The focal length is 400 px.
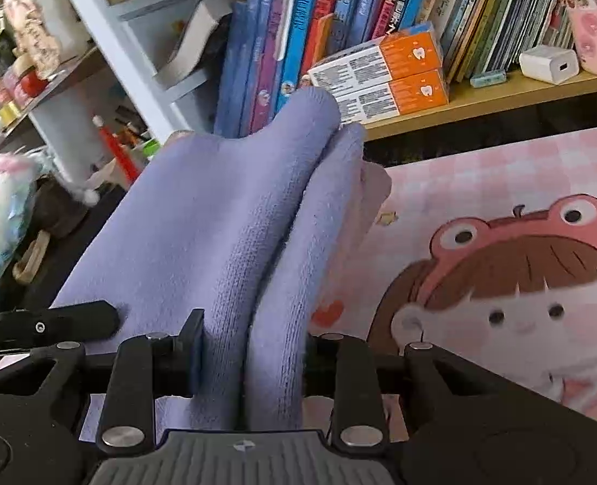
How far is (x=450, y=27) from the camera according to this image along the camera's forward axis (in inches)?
14.88

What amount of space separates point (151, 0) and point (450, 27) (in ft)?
1.361

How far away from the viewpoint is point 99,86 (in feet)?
2.824

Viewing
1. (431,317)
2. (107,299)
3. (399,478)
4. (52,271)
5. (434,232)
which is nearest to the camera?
(399,478)

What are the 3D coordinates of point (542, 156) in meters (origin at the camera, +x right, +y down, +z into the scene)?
(0.220, -0.071, 0.309)

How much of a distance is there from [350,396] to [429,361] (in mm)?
21

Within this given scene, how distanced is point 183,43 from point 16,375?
1.625 feet

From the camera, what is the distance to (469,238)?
0.281 metres

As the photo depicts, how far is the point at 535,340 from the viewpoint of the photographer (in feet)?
0.621

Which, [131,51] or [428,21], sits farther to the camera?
[131,51]

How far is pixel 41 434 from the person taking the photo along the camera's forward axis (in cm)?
4.9

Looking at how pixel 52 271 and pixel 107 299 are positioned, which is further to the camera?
pixel 52 271

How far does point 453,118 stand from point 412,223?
0.461 ft

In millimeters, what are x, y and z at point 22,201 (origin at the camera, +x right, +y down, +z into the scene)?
(-455, -65, 558)

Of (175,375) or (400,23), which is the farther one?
(400,23)

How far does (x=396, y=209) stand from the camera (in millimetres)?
354

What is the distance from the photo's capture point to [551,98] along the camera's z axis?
32.2 centimetres

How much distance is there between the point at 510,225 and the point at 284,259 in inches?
8.36

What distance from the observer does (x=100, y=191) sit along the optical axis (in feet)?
2.214

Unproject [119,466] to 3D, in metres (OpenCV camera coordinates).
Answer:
(-0.025, 0.034, 0.049)

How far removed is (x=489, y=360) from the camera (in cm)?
19.6

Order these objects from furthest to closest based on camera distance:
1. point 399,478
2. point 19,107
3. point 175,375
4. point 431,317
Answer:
point 19,107 → point 431,317 → point 175,375 → point 399,478

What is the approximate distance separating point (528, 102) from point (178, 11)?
536 mm
